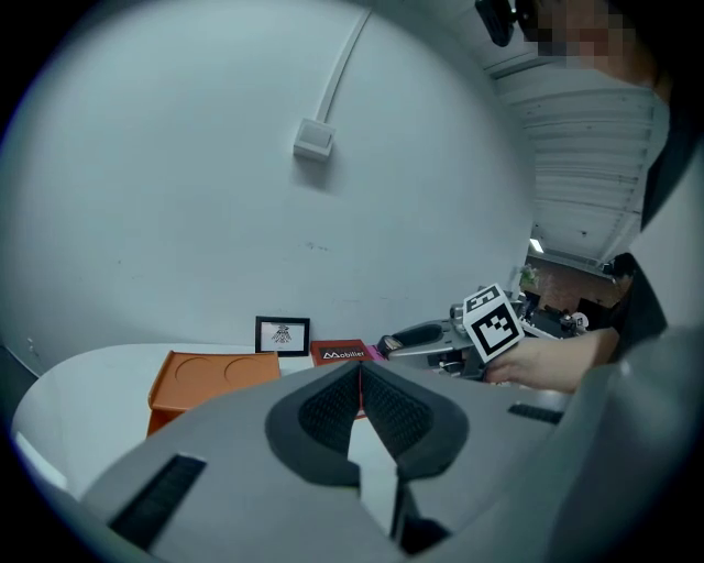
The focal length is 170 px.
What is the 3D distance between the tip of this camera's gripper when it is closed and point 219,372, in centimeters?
33.0

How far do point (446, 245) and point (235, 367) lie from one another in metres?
0.79

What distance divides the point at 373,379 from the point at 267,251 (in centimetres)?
40.3

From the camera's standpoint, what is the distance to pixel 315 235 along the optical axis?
0.43 metres

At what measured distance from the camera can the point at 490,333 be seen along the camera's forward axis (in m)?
0.17

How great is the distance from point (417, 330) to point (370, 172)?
43.8 centimetres

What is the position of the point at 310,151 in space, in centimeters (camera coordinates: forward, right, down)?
(32.4, -10.0, -30.5)

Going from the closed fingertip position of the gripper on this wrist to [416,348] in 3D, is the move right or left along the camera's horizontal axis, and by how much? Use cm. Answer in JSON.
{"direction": "right", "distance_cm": 8.5}

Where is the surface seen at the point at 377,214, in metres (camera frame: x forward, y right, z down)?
(0.479, 0.073, -0.201)

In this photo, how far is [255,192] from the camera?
0.34 metres

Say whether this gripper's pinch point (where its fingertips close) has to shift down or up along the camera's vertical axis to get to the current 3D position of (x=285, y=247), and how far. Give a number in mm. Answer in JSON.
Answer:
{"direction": "up", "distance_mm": 139}

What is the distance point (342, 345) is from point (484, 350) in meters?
0.40

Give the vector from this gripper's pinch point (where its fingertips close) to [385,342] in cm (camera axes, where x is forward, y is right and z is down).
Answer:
(15.9, 4.6, 5.1)

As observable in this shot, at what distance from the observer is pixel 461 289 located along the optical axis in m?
0.77

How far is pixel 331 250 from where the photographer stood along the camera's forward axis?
0.46 m

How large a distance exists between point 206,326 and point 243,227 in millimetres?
296

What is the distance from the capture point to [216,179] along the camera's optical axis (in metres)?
0.29

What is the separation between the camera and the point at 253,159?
311 millimetres

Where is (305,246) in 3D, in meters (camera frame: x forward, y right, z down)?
(0.425, -0.128, -0.091)

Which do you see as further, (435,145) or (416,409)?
(435,145)

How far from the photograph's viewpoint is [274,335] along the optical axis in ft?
1.42

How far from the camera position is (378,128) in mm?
393

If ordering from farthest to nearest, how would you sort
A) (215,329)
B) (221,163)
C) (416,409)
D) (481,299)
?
(215,329) → (221,163) → (481,299) → (416,409)

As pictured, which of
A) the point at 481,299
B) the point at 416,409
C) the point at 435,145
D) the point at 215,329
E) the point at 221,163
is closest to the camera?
the point at 416,409

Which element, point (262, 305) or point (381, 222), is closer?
point (262, 305)

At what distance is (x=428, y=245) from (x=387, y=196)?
0.25 metres

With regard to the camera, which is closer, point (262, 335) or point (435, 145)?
point (262, 335)
